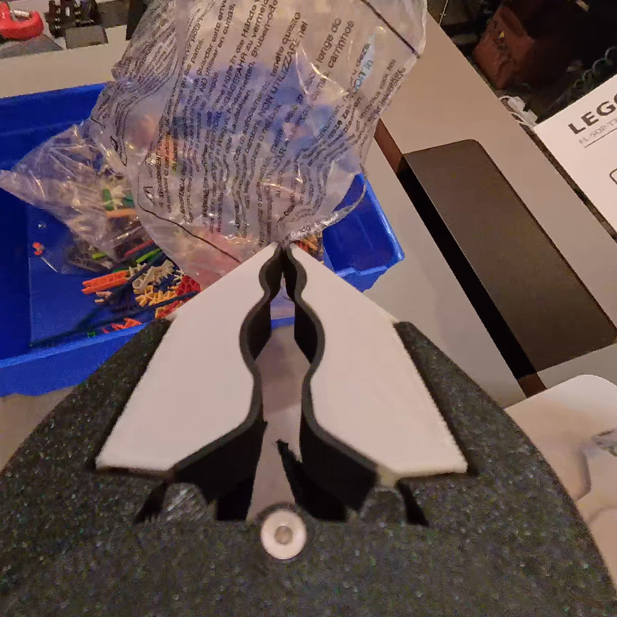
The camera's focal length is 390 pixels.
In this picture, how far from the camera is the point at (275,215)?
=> 0.146 meters.
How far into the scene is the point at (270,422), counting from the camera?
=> 0.301 meters.
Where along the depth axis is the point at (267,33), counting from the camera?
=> 0.138 meters.
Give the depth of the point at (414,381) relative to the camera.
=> 0.082 meters.
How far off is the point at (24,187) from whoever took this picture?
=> 0.263 meters.
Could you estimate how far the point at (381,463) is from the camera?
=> 0.067 meters.
